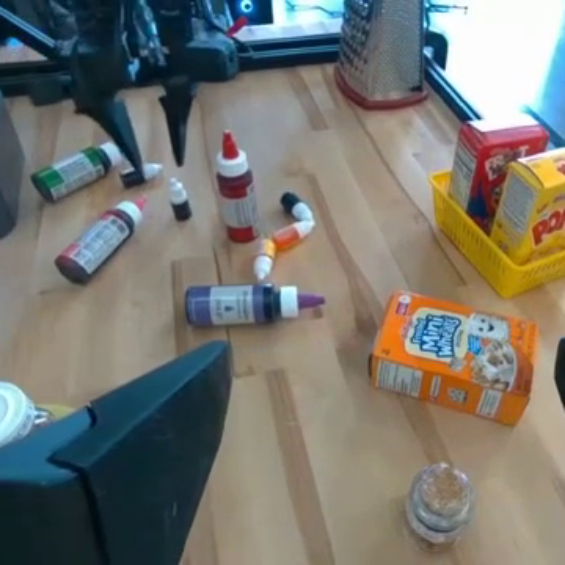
- Does nudging the red-bodied bottle near [240, 218] toward the right edge of the picture mean closing in on the small jar near [440, 499] sideways?
= yes
- To carry the small jar near [440, 499] over to the red-bodied bottle near [240, 218], should the arm head toward the right side of the frame?
= no
- If the camera's view of one object were obstructed by the other after lining them up, which would be doing the obstructing, the small jar near [440, 499] or the red-bodied bottle near [240, 218]?
= the small jar
- Moving the small jar near [440, 499] and the red-bodied bottle near [240, 218] only sideways so that one eclipses the other as seen from the camera, which does the eclipsing, the small jar near [440, 499] or the red-bodied bottle near [240, 218]?
= the small jar
